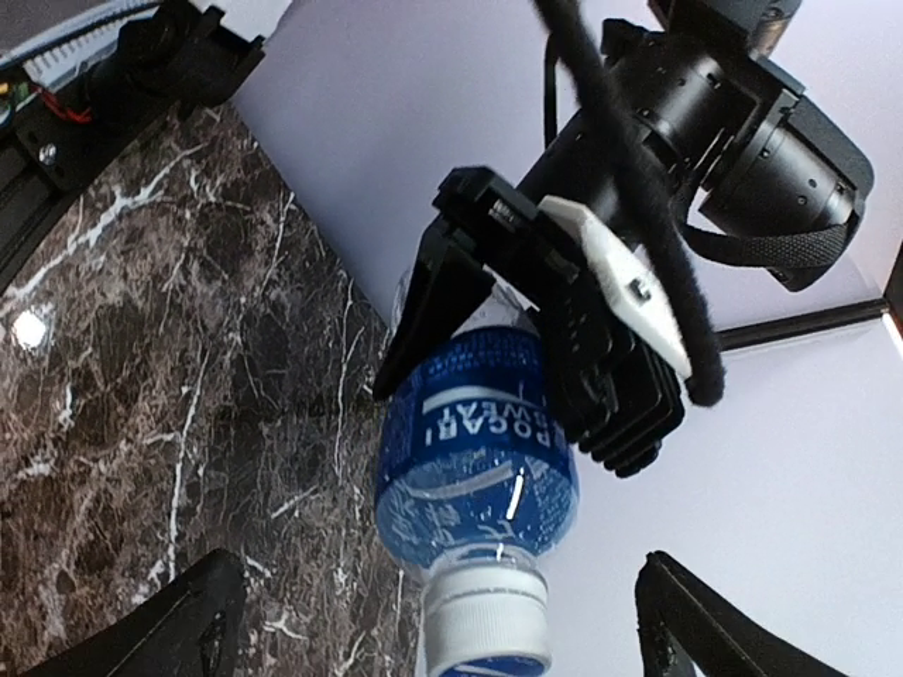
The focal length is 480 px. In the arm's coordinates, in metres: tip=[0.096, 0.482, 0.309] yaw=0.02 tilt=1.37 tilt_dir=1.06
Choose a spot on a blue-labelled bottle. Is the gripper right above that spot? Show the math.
Blue-labelled bottle: pixel (477, 476)
Where the gripper would land: left of the picture
Error right in the picture: about 0.015 m
Error up in the picture: about 0.029 m
Picture right, in the arm's axes = (cos(yaw), sin(yaw)) = (cos(0.02), sin(0.02)) = (1.000, 0.020)
Picture up, in the arm's axes = (-sin(yaw), cos(yaw)) = (-0.020, 1.000)
Move = error right * picture right + error up * picture up = 0.015 * (1.000, 0.020) + 0.029 * (-0.020, 1.000) = (0.014, 0.029) m
New position = tip + move = (0.096, 0.482) + (0.014, 0.029) = (0.110, 0.511) m
Length of the move = sqrt(0.014^2 + 0.029^2) = 0.032 m
Lined up (within 0.02 m)? 0.032 >= 0.02, so no
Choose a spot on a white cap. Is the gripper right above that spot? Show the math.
White cap: pixel (484, 610)
Where the gripper would land: left of the picture
Error right in the picture: about 0.008 m
Error up in the picture: about -0.005 m
Picture right, in the arm's axes = (cos(yaw), sin(yaw)) = (cos(0.02), sin(0.02)) = (1.000, 0.020)
Picture up, in the arm's axes = (-sin(yaw), cos(yaw)) = (-0.020, 1.000)
Move = error right * picture right + error up * picture up = 0.008 * (1.000, 0.020) + (-0.005) * (-0.020, 1.000) = (0.008, -0.005) m
New position = tip + move = (0.096, 0.482) + (0.008, -0.005) = (0.104, 0.477) m
Length of the move = sqrt(0.008^2 + (-0.005)^2) = 0.009 m
Lined up (within 0.02 m)? 0.009 < 0.02, so yes
